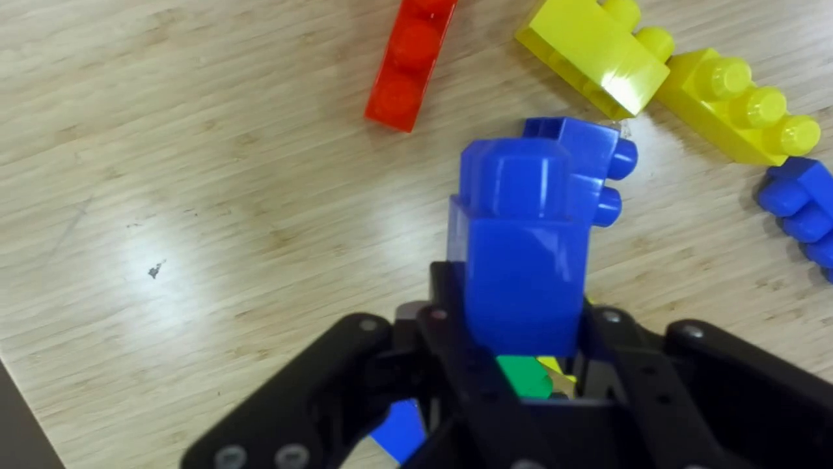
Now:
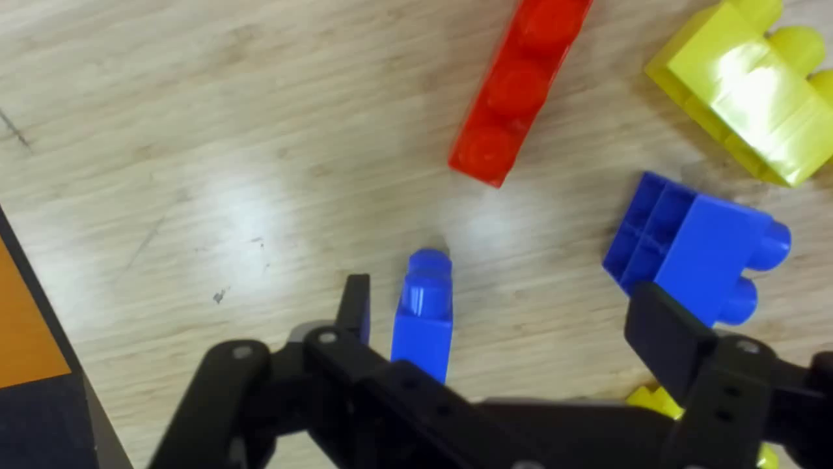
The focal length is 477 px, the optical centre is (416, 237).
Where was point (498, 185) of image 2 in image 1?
[409, 129]
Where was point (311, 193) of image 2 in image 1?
[240, 160]
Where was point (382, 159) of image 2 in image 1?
[305, 124]
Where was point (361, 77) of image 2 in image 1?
[279, 51]
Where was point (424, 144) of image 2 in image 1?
[341, 108]
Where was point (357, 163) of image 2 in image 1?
[282, 129]
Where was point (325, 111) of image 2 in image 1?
[248, 83]
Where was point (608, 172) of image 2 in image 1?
[498, 123]
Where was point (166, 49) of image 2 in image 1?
[88, 32]
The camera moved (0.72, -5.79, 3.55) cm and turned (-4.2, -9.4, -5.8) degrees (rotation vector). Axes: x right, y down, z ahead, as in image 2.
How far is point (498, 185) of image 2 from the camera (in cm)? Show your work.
Same point in image 1: (409, 129)
Lens distortion: small
Corrected for the turn = (409, 129) rotated by (4.2, 9.4, 5.8) degrees = (502, 94)
Shift in y = 94 - 185 = -91 px
Pixels from centre = 94 - 237 = -143 px
Depth = (focal length * move down - pixels from centre * move ahead) / shift = (477 * (-5.79) - (-143) * 3.55) / (-91) = (-2761.83 - (-507.65)) / (-91) = -2254.18 / (-91) = 24.8 cm
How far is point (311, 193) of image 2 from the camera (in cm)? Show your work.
Same point in image 1: (240, 160)
Lens distortion: small
Corrected for the turn = (240, 160) rotated by (4.2, 9.4, 5.8) degrees = (332, 115)
Shift in y = 115 - 193 = -78 px
Pixels from centre = 115 - 237 = -122 px
Depth = (focal length * move down - pixels from centre * move ahead) / shift = (477 * (-5.79) - (-122) * 3.55) / (-78) = (-2761.83 - (-433.1)) / (-78) = -2328.73 / (-78) = 29.9 cm
